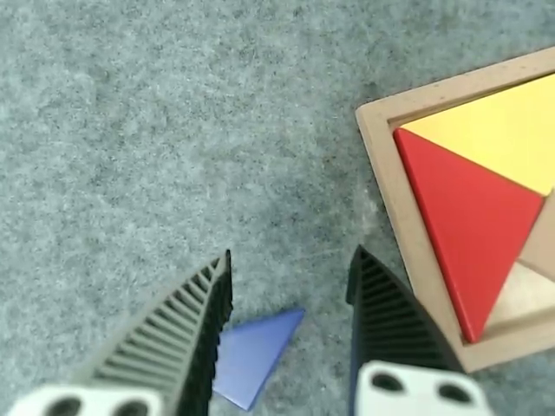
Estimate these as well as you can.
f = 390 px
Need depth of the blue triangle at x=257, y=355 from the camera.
Approx. 16.7 centimetres.
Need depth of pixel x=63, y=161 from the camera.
Approx. 18.6 centimetres.
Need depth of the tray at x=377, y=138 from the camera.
Approx. 17.5 centimetres.
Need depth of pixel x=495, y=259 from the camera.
Approx. 16.6 centimetres.
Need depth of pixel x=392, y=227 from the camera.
Approx. 17.6 centimetres.
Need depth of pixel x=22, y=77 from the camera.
Approx. 19.1 centimetres.
